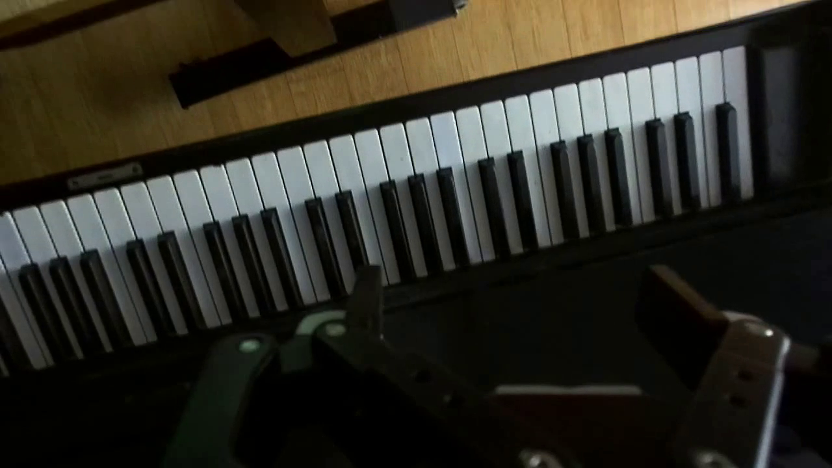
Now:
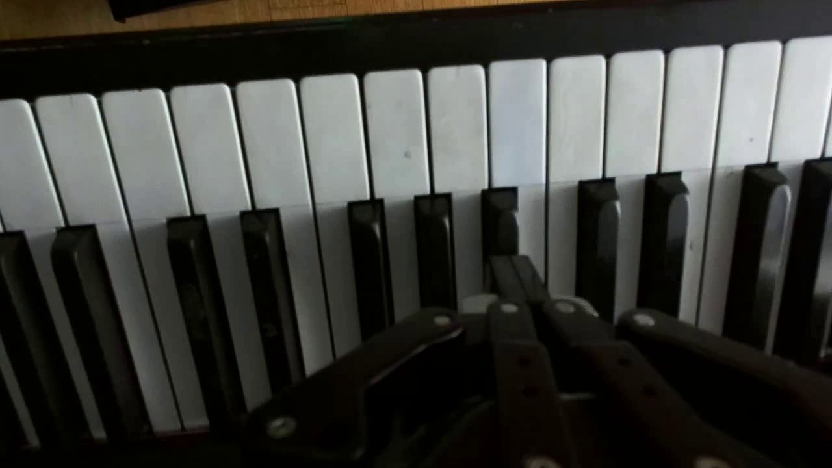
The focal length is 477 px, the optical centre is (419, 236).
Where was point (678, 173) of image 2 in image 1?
[521, 150]
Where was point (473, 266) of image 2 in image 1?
[437, 204]
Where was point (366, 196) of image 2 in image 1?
[387, 179]
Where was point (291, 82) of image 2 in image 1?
[351, 136]
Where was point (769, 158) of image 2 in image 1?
[560, 139]
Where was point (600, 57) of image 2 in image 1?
[476, 106]
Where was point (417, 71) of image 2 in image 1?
[401, 124]
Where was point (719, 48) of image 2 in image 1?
[525, 95]
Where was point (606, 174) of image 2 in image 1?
[488, 155]
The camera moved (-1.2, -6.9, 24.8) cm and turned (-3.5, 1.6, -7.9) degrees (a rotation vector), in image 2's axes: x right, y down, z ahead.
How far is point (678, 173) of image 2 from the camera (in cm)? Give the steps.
Match in image 1: (521, 150)
Lens distortion: small
Without the rotation = (521, 150) rotated by (3.5, -1.6, 7.9) degrees = (521, 134)
Shift in x = 521 - 678 = -157 px
Pixels from centre = 521 - 419 = 102 px
Depth = (focal length * move right - pixels from centre * move ahead) / shift = (477 * (-1.2) - 102 * 24.8) / (-157) = (-572.4 - 2529.6) / (-157) = -3102 / (-157) = 19.8 cm
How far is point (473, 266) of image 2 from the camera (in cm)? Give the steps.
Match in image 1: (437, 204)
Lens distortion: small
Without the rotation = (437, 204) rotated by (3.5, -1.6, 7.9) degrees = (430, 177)
Shift in y = 177 - 266 = -89 px
Pixels from centre = 177 - 236 = -59 px
Depth = (focal length * move down - pixels from centre * move ahead) / shift = (477 * (-6.9) - (-59) * 24.8) / (-89) = (-3291.3 - (-1463.2)) / (-89) = -1828.1 / (-89) = 20.5 cm
